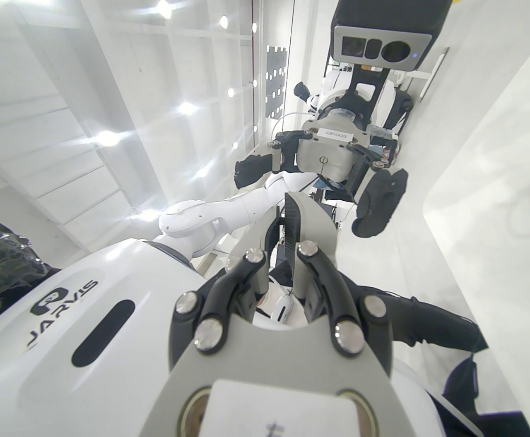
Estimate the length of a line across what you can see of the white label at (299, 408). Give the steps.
True size ≈ 3.8 cm
Opposite edges: (206, 408), (355, 408)
Size in pixels = 355 − 206 = 149 px
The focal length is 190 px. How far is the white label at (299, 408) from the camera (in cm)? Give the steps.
Distance = focal length × true size / size in pixels = 190 × 3.8 / 149 = 4.8 cm
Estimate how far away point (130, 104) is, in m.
3.341
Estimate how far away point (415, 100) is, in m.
2.281
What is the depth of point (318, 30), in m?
5.326
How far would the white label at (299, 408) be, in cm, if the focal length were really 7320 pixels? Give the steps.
Distance = focal length × true size / size in pixels = 7320 × 3.8 / 149 = 186.7 cm
